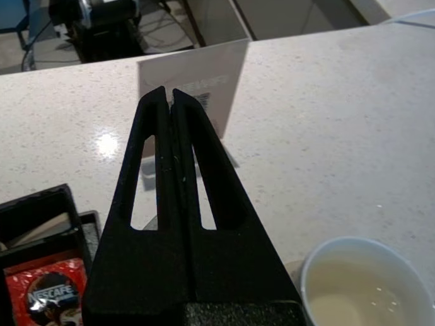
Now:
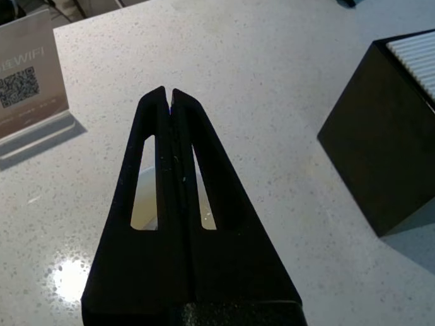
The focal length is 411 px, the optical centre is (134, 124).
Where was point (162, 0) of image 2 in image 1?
[326, 36]
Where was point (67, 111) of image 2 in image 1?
[219, 140]
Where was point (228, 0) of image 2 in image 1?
[403, 47]
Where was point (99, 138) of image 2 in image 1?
[252, 177]
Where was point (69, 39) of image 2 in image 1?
hidden
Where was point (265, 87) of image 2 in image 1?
out of view
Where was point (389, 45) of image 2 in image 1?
out of view
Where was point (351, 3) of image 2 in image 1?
out of view
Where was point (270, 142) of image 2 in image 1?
out of view
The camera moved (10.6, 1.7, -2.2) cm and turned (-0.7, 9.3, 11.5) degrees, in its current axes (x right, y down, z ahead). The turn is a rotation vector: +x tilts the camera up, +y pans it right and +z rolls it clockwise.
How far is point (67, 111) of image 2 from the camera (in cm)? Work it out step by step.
Match in image 1: (219, 140)
Lens distortion: small
Corrected for the turn = (219, 140) rotated by (0.7, -9.3, -11.5) degrees = (152, 124)
Parallax in x = 152 - 67 = 85 px
Pixels from centre = 152 - 134 = 18 px
Depth = (focal length · move right - pixels from centre · move ahead) / parallax = (411 · 10.6 - 18 · (-2.2)) / 85 = (4356.6 - (-39.6)) / 85 = 4396.2 / 85 = 51.7 cm
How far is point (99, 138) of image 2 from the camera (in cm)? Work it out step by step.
Match in image 1: (252, 177)
Lens distortion: small
Corrected for the turn = (252, 177) rotated by (0.7, -9.3, -11.5) degrees = (190, 153)
Parallax in x = 190 - 99 = 91 px
Pixels from centre = 190 - 134 = 56 px
Depth = (focal length · move right - pixels from centre · move ahead) / parallax = (411 · 10.6 - 56 · (-2.2)) / 91 = (4356.6 - (-123.2)) / 91 = 4479.8 / 91 = 49.2 cm
